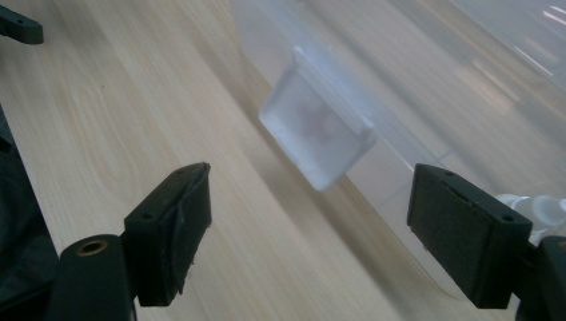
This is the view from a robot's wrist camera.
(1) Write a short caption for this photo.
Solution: A black gripper hovers near the edge of a clear plastic container on a light wood-grain surface.
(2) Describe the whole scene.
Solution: Two black gripper fingers reach over a light wood-grain surface. A clear plastic container lies along the right side, with a whitish translucent squarish piece at its edge, between the fingers. Something white and rounded shows at the right edge, and a dark area is visible at the left.
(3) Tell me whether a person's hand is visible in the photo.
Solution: No, none is visible.
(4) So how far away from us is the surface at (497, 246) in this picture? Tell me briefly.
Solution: 6.6 centimeters from the camera.
